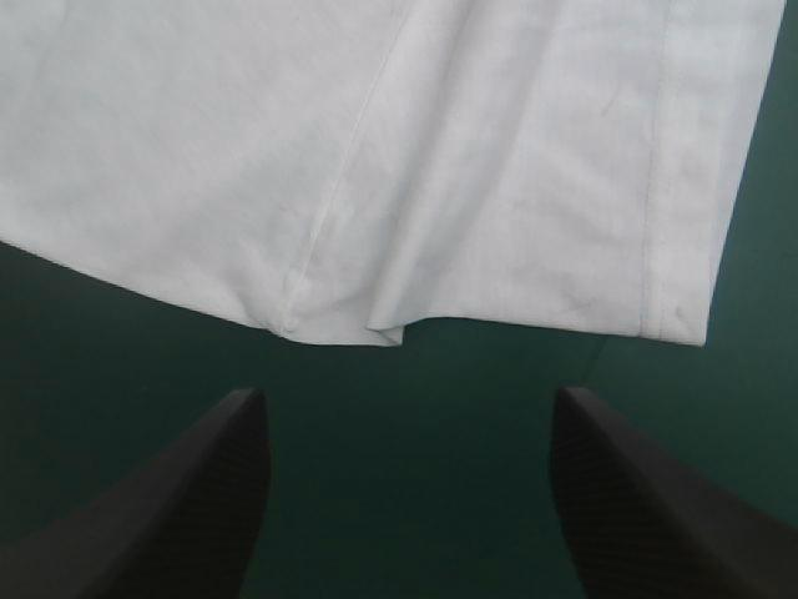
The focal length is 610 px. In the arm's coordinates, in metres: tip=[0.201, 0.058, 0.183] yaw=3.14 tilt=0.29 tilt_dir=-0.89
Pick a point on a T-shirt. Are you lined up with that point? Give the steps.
T-shirt: at (375, 164)
Going straight down, the gripper lands at: (455, 317)
Offset right in the picture ≈ -0.031 m
Offset up in the picture ≈ 0.056 m
Picture right, in the arm's axes = (cos(yaw), sin(yaw)) = (cos(3.14), sin(3.14)) = (-1.000, 0.002)
Picture up, in the arm's axes = (-sin(yaw), cos(yaw)) = (-0.002, -1.000)
Move = offset right × picture right + offset up × picture up = -0.031 × (-1.000, 0.002) + 0.056 × (-0.002, -1.000) = (0.031, -0.056) m
Target = tip + move = (0.201, 0.058) + (0.031, -0.056) = (0.232, 0.002) m
Distance to move = √(0.031² + (-0.056)²) = 0.064 m
Lined up (within 0.02 m)? 0.064 ≥ 0.02, so no
